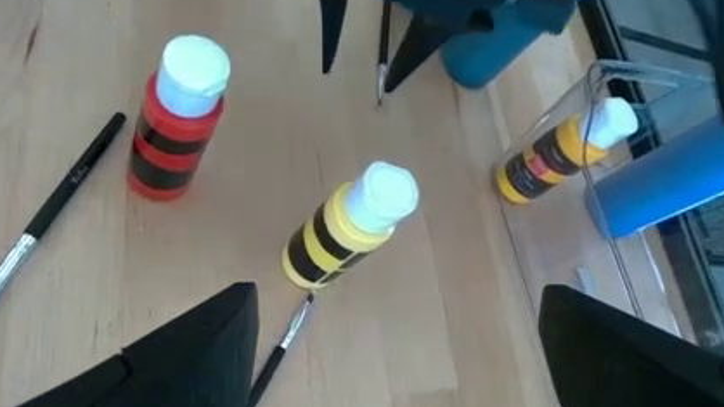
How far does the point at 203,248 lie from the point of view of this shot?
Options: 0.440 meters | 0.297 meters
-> 0.297 meters
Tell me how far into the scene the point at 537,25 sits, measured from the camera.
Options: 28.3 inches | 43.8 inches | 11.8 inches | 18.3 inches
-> 11.8 inches
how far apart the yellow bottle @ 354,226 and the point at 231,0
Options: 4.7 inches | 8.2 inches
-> 8.2 inches
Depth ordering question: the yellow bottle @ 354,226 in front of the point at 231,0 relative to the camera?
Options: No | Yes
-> Yes
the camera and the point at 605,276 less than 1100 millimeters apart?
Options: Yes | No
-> Yes
